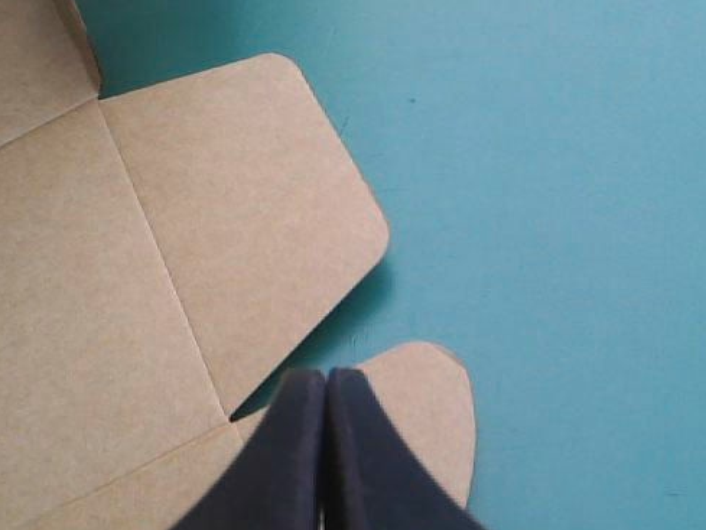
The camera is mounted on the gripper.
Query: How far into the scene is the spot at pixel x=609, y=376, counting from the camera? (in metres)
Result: 0.303 meters
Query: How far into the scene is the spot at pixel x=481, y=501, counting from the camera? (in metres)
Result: 0.286 meters
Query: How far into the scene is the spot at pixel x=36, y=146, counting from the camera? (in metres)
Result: 0.374 meters
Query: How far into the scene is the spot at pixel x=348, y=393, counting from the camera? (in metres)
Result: 0.108 meters
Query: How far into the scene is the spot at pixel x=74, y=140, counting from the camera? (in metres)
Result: 0.373 meters
